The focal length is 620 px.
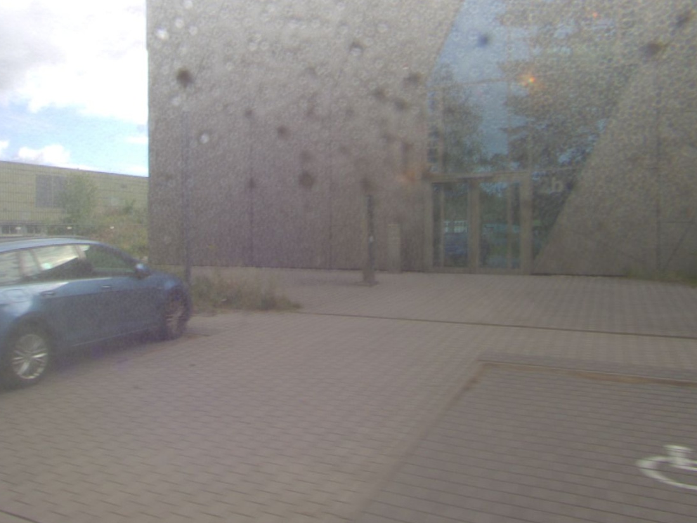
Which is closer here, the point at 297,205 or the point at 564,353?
the point at 564,353

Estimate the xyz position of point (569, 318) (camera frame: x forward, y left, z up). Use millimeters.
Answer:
(10289, -3341, -829)

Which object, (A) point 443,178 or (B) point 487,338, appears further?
(A) point 443,178

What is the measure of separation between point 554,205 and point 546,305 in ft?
18.3

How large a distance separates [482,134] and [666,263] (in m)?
28.3

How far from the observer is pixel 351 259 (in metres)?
18.5

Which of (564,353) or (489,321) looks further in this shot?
(489,321)

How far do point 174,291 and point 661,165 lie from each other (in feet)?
39.7

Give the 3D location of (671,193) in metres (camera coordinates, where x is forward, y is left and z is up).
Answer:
(15.59, -7.34, 1.52)

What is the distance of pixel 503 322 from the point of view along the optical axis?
9925 mm

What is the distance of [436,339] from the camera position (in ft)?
28.0

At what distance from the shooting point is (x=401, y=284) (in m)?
15.0

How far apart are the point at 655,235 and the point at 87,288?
13.4 metres

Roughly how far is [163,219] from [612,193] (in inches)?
536

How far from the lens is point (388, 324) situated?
31.4ft

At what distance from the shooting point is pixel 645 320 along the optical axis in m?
10.1

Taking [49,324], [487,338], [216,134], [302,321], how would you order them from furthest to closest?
[216,134] → [302,321] → [487,338] → [49,324]

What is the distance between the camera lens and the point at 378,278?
16241mm

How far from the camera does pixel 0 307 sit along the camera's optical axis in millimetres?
5697

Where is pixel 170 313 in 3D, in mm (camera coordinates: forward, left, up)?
(8388, 2469, -691)

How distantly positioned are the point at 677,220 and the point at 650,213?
0.56 m

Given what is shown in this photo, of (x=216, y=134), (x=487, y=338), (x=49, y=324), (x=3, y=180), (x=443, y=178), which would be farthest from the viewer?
(x=3, y=180)

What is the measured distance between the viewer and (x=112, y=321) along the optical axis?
23.5 ft
